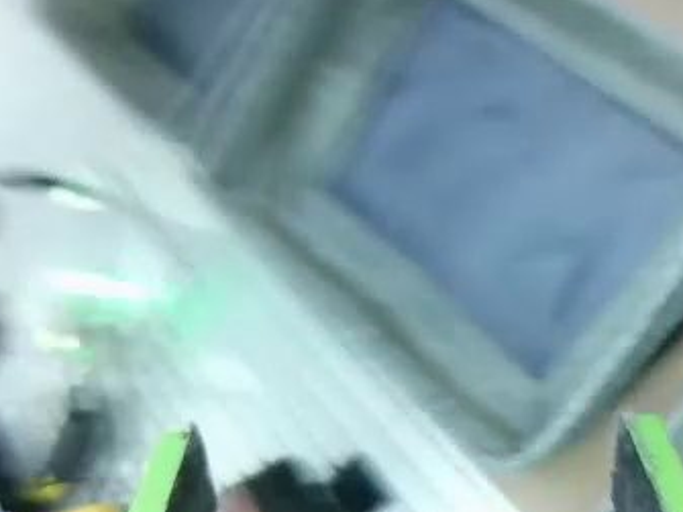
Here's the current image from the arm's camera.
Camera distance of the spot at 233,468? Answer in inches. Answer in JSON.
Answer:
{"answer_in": 29.4}
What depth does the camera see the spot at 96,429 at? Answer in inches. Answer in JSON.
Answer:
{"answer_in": 34.4}
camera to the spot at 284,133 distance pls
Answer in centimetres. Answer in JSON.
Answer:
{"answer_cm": 52.3}
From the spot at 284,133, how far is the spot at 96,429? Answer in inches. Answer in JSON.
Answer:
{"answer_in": 21.0}
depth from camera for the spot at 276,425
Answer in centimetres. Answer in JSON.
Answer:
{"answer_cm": 72.5}
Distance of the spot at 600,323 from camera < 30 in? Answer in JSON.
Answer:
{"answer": true}
